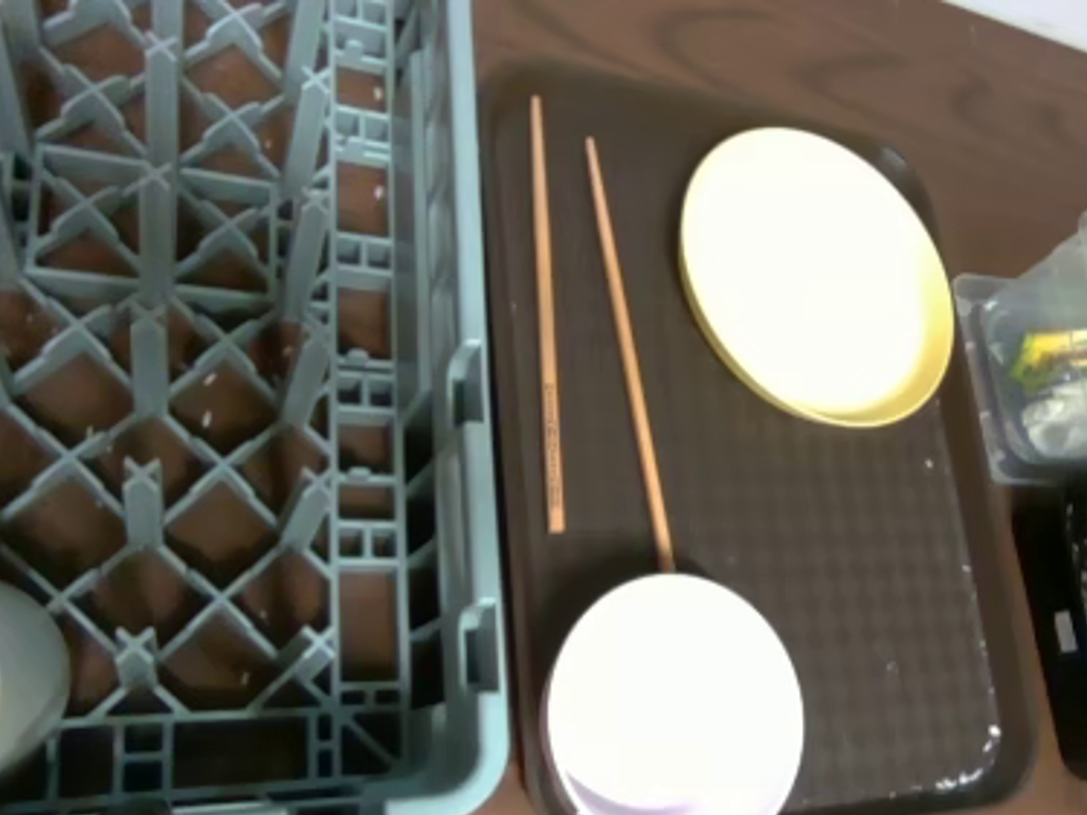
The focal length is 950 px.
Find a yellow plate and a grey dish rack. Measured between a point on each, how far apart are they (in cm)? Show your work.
Yellow plate: at (813, 274), depth: about 54.6 cm
Grey dish rack: at (91, 343), depth: about 36.7 cm
Difference across the image: about 32.7 cm
Depth difference = 54.6 - 36.7 = 17.9 cm
Total distance = sqrt(difference across the image^2 + depth difference^2) = sqrt(32.7^2 + 17.9^2) = 37.3 cm
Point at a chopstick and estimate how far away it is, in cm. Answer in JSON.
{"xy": [613, 274], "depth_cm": 48.9}
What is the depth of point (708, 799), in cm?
42.3
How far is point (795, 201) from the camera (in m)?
0.551
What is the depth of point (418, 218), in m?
0.394
